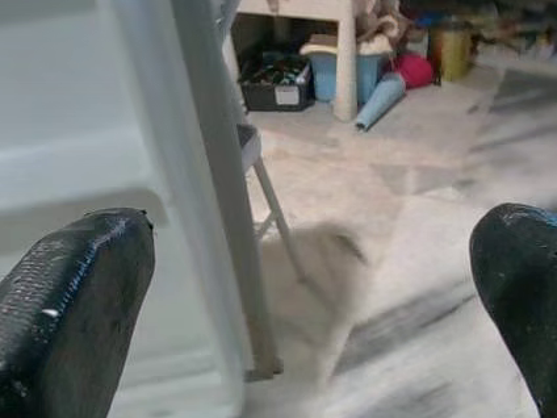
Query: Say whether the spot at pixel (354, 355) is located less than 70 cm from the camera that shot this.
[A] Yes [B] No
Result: [B]
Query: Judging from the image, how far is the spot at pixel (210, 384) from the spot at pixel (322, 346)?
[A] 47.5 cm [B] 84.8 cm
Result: [A]
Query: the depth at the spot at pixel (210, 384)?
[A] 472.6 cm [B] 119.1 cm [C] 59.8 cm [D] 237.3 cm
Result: [C]
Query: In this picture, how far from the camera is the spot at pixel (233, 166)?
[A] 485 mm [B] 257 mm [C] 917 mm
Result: [A]
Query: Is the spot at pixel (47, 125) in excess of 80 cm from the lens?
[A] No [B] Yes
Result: [A]
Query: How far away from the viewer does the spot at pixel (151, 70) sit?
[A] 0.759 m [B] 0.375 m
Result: [B]
